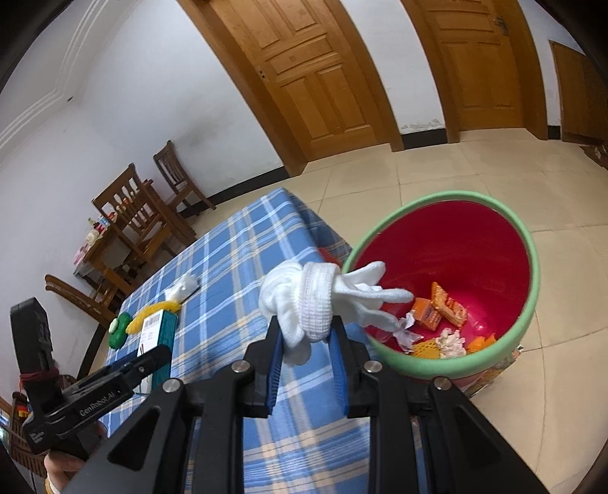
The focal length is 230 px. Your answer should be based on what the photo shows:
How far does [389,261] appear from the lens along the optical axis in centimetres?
34.6

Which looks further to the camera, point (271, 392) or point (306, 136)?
point (306, 136)

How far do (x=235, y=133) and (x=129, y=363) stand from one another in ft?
6.556

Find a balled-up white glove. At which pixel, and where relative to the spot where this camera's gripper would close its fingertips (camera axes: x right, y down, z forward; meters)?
[315,300], offset (0.004, -0.019, -0.019)

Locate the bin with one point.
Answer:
(528,304)

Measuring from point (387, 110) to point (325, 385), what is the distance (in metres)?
1.675

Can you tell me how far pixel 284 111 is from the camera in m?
1.642

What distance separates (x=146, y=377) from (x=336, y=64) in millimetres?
1931

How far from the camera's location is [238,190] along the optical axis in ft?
7.116

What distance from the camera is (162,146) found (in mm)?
1862

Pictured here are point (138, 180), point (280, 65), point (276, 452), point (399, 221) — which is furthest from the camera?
point (280, 65)

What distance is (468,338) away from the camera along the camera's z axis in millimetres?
339

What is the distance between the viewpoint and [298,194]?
1.667 metres

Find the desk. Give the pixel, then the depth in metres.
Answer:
[236, 266], 0.347 metres

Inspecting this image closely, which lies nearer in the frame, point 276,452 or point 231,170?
point 276,452

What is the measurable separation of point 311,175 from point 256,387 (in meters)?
1.867

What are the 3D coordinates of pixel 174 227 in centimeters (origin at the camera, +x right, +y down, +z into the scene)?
(-97.9, -27.6, 154.7)

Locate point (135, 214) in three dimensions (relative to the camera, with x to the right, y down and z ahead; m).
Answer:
(-1.129, -0.330, 1.227)

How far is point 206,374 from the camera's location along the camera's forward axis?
0.234m

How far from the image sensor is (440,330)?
378 millimetres
